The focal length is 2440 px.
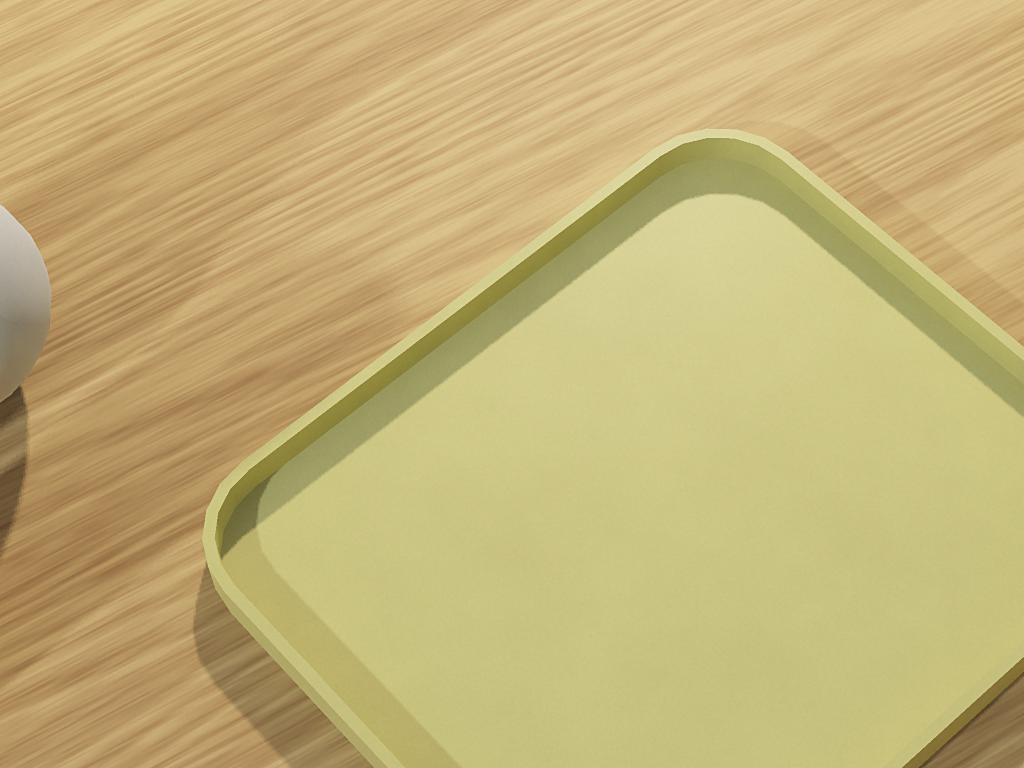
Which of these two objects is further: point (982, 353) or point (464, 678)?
point (982, 353)

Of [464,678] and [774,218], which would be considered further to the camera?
[774,218]

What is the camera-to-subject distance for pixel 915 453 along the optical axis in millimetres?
696

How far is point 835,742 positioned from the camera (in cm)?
65.1

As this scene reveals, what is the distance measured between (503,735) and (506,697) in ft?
0.04

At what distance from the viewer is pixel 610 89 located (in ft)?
2.53

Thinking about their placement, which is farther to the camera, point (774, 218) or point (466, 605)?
point (774, 218)

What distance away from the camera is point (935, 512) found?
0.69 metres

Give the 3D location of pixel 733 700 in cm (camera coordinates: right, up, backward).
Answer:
(6.0, -8.6, -65.9)

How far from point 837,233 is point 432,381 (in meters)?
0.13

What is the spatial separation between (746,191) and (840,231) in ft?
0.10

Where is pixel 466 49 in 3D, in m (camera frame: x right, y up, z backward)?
(-0.015, 0.107, -0.783)

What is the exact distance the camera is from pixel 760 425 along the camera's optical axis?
27.66 inches

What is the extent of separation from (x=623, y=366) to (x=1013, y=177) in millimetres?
138

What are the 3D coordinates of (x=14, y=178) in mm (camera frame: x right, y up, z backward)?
(-156, 64, -764)

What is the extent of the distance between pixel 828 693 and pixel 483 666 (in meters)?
0.09

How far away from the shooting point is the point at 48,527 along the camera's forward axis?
0.70 m

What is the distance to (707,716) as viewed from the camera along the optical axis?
0.66m

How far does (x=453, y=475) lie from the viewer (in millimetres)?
699

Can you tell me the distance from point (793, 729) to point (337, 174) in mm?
230

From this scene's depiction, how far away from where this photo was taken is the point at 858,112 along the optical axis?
76.3cm
